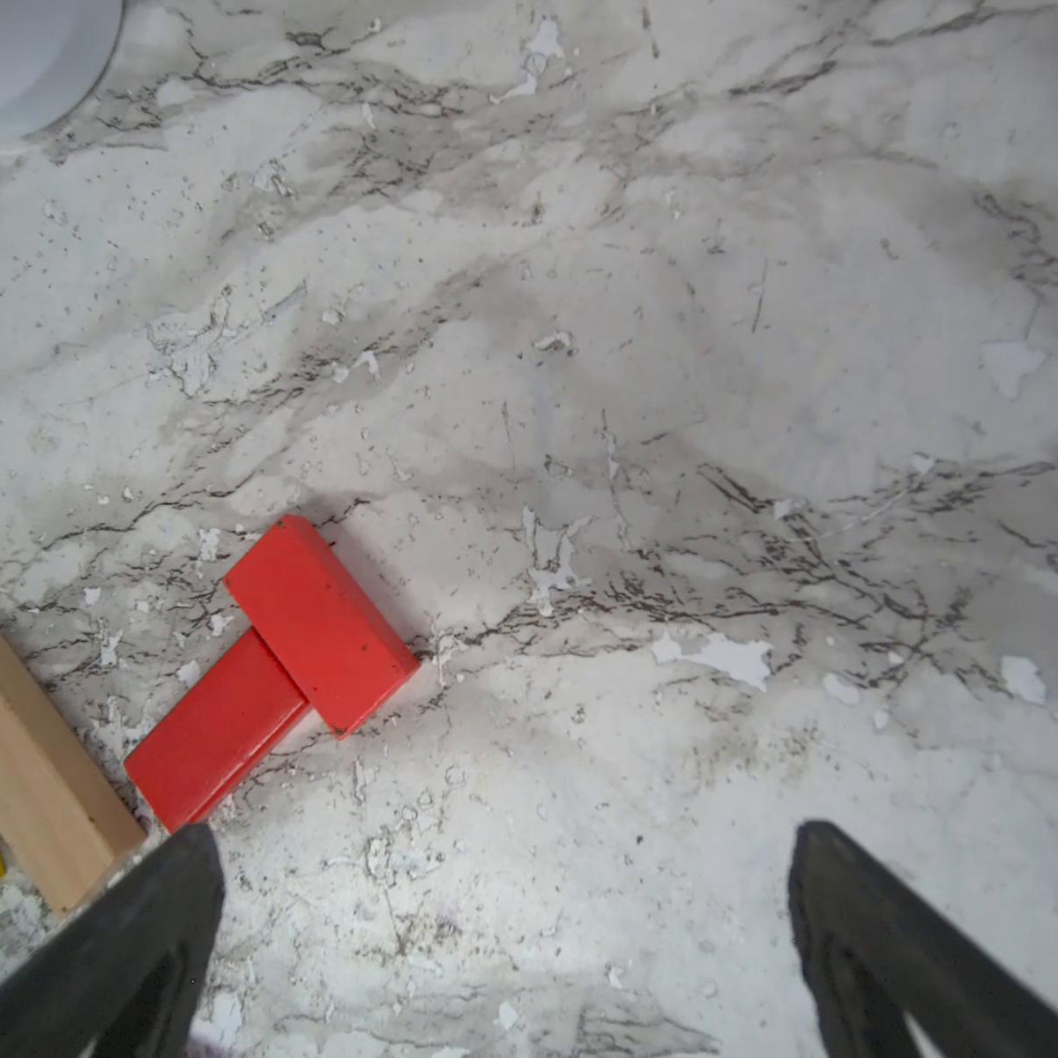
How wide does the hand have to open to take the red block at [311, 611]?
33 millimeters or so.

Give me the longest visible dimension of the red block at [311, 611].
It's 60 millimeters long.

